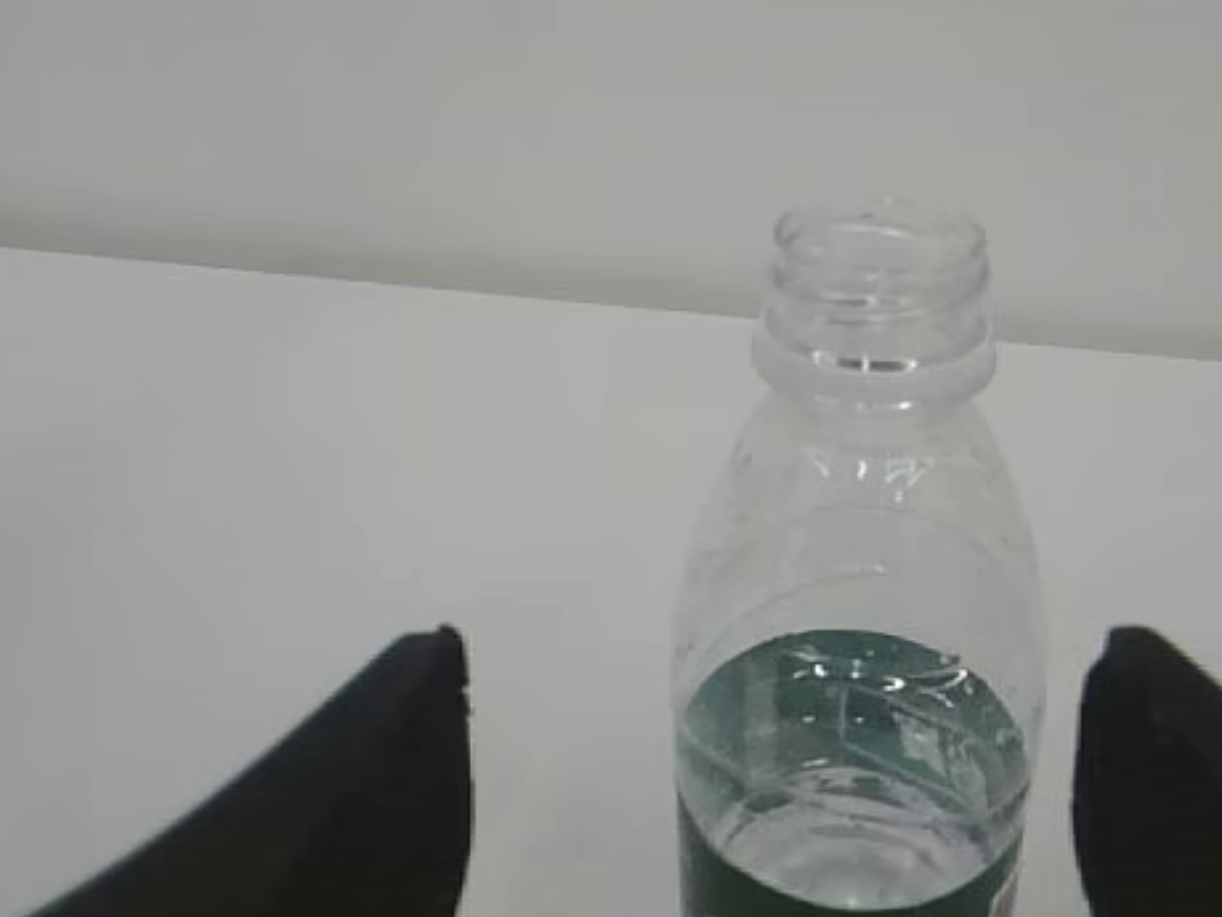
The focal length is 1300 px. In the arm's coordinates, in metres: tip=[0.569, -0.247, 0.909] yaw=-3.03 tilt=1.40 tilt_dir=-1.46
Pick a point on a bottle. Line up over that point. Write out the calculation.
Bottle: pixel (851, 878)
Going straight down, the gripper lands: below the image
Offset right in the image ≈ 0.013 m
Offset up in the image ≈ 0.029 m
Image right, in the arm's axes = (cos(yaw), sin(yaw)) = (cos(-3.03), sin(-3.03)) = (-0.994, -0.111)
Image up, in the arm's axes = (-sin(yaw), cos(yaw)) = (0.111, -0.994)
Move = offset right * image right + offset up * image up = 0.013 * (-0.994, -0.111) + 0.029 * (0.111, -0.994) = (-0.010, -0.030) m
Target = tip + move = (0.569, -0.247) + (-0.010, -0.030) = (0.559, -0.277) m
Length of the move = sqrt((-0.010)^2 + (-0.030)^2) = 0.032 m
Already lined up (within 0.02 m)? 0.032 >= 0.02, so no
